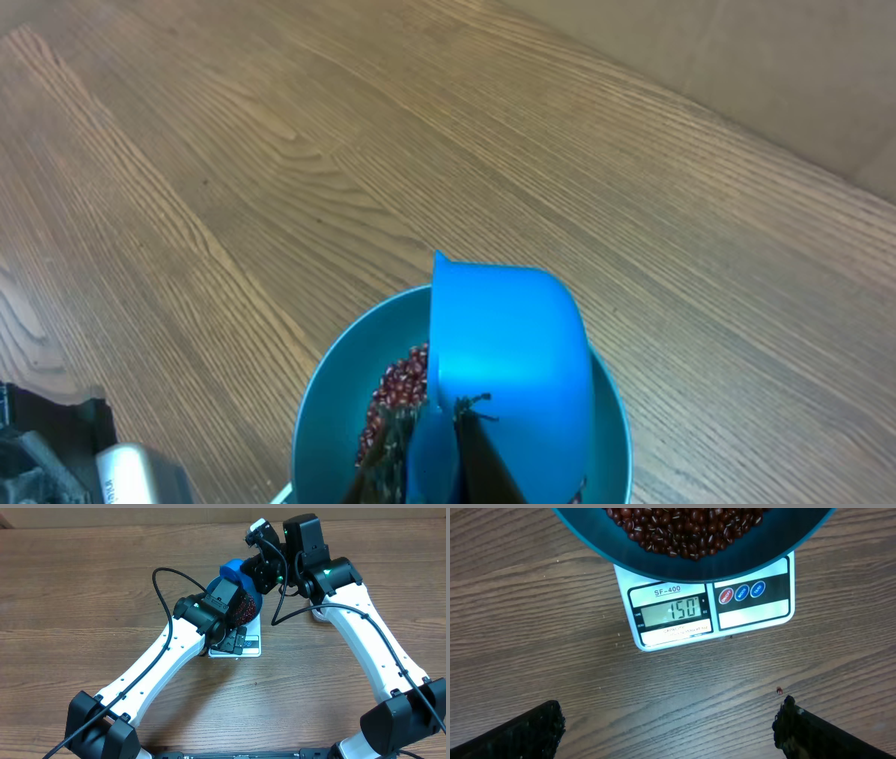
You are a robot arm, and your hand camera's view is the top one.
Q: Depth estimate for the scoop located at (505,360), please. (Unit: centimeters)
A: 11.0
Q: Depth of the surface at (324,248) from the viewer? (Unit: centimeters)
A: 41.8
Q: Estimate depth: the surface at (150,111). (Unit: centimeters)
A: 53.2
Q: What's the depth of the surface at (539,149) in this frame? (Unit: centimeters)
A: 42.9
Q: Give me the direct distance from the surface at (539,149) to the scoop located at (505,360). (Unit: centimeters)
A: 34.5
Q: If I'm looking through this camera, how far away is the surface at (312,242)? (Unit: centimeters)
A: 42.3
